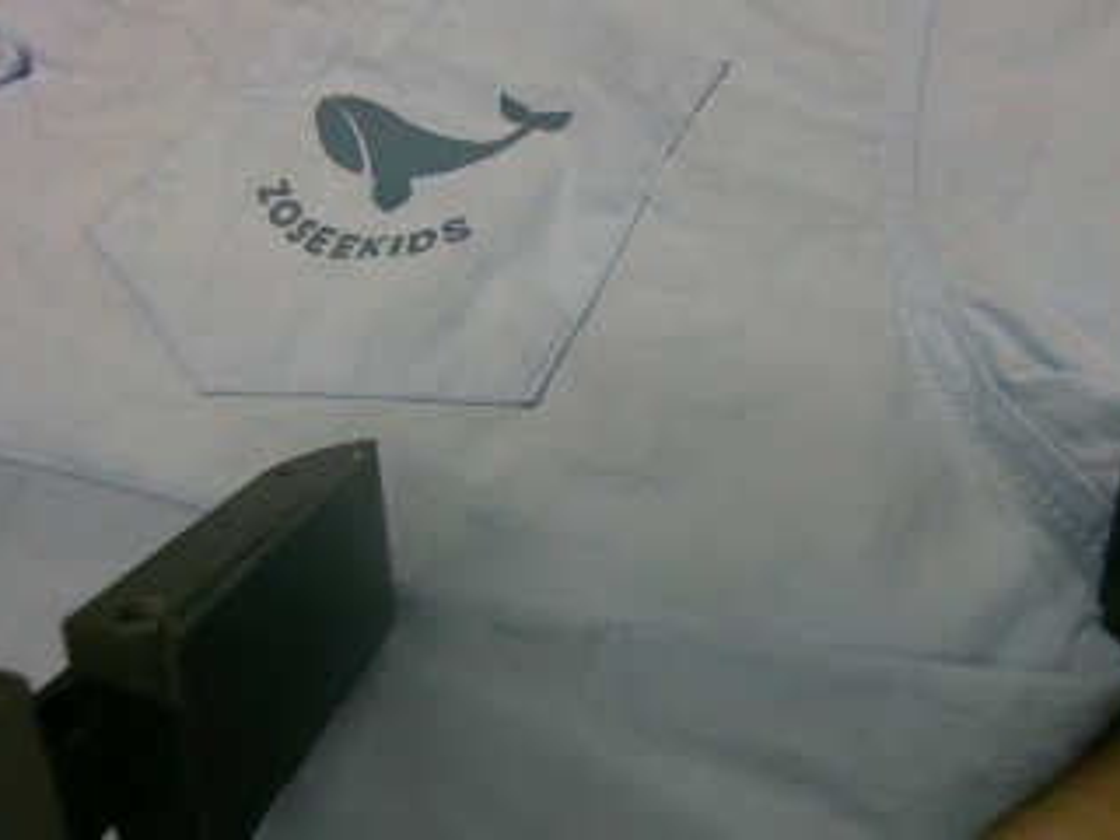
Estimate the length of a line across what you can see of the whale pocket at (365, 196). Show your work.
Physical size ≈ 8.9 cm
Edge pixels: (136, 186), (640, 209)
Size in pixels = √((640 − 136)² + (209 − 186)²) = 505 px
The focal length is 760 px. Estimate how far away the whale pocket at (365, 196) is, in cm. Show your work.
Distance = focal length × physical size ÷ size in pixels = 760 × 8.9 ÷ 505 = 13.4 cm
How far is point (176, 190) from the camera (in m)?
0.13
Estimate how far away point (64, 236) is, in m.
0.13
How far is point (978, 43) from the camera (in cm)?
14.8
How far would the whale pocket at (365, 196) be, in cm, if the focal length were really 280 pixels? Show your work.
Distance = focal length × physical size ÷ size in pixels = 280 × 8.9 ÷ 505 = 4.9 cm
